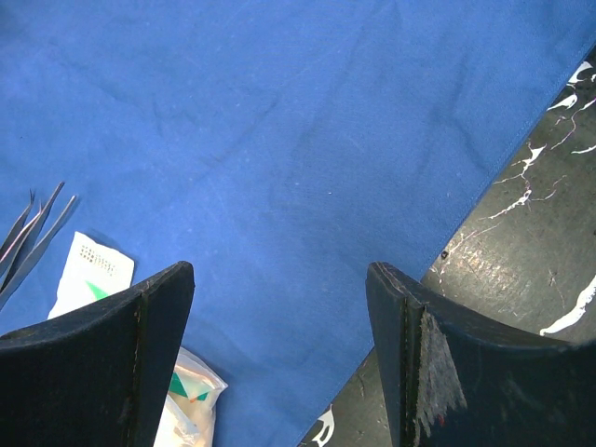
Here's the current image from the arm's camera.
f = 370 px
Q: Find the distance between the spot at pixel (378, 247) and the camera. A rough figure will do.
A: 22cm
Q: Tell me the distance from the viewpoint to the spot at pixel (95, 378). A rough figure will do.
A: 7cm
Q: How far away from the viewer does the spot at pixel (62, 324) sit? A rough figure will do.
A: 8cm
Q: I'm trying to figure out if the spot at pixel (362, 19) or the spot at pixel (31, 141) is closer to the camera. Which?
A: The spot at pixel (362, 19)
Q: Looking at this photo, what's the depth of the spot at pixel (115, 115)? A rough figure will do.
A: 28cm
